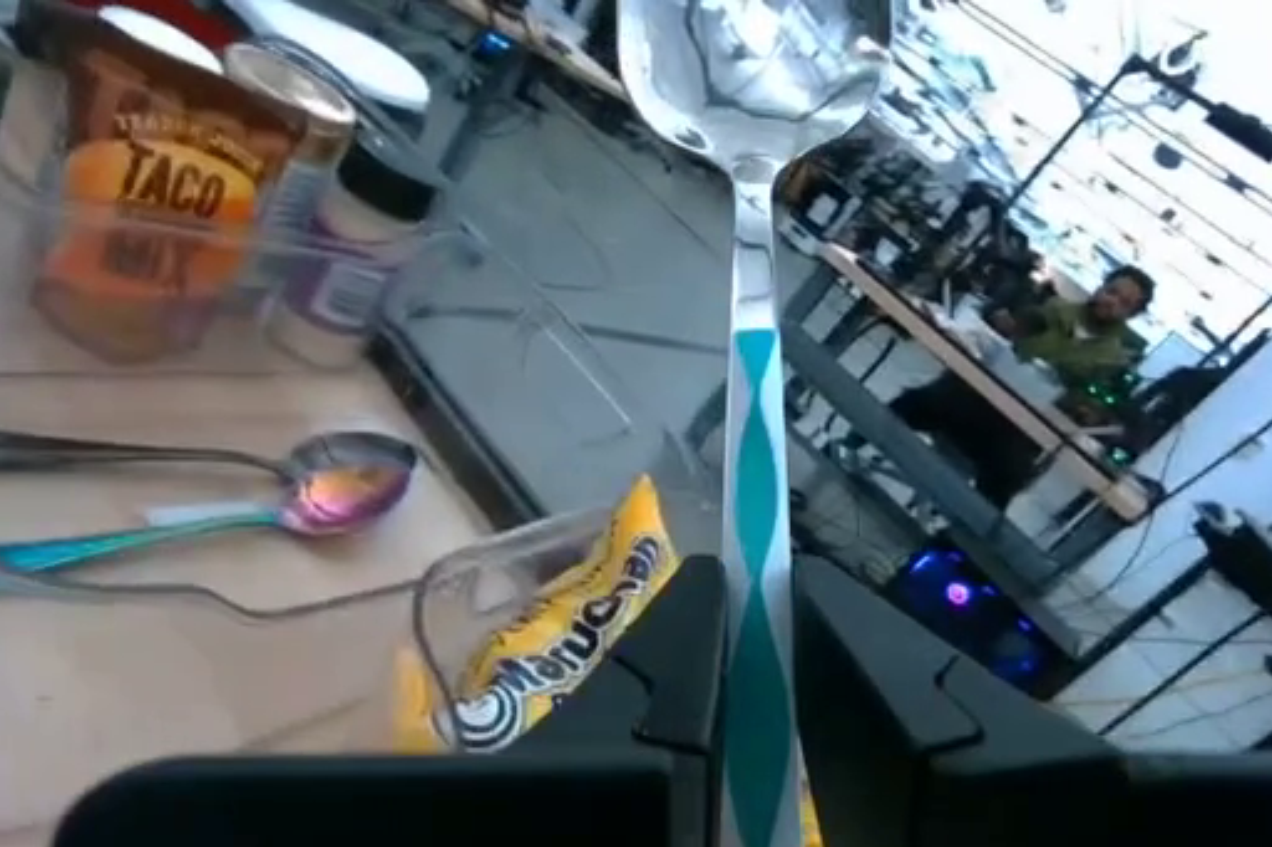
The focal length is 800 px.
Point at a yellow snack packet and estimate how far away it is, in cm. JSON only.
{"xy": [540, 656], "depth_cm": 22.0}
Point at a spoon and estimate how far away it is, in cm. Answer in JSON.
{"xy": [778, 83], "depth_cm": 16.4}
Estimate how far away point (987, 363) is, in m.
2.44
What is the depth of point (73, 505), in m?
0.28
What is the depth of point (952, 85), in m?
3.91
